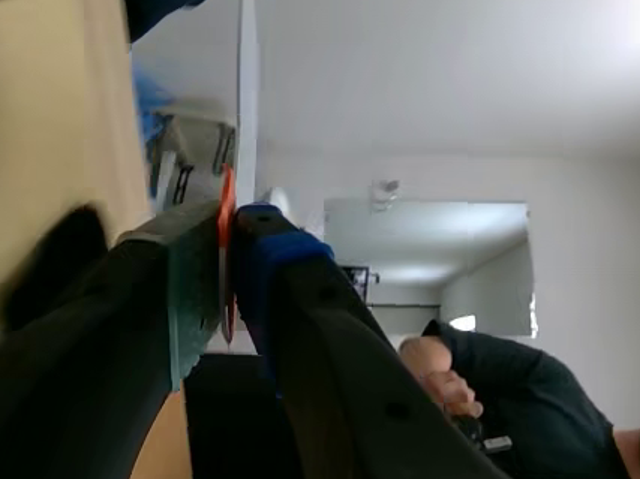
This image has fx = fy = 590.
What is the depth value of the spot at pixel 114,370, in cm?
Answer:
8.2
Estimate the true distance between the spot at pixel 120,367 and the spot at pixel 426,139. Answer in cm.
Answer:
234.2
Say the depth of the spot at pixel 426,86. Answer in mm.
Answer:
1923
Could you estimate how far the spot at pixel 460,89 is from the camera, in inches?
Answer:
76.0
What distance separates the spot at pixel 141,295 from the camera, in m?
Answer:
0.090
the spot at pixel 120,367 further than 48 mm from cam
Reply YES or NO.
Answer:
YES
